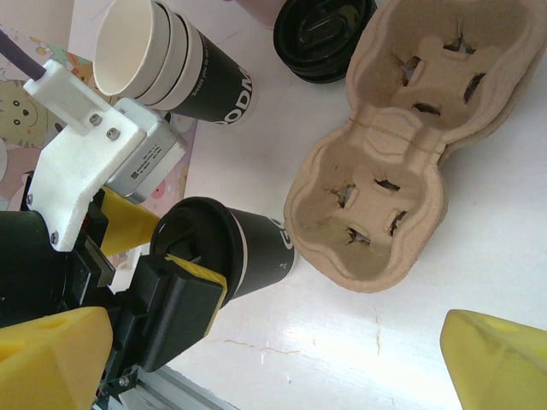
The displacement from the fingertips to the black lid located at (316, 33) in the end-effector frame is 1 in to the right, 3 in up and 11 in forward.
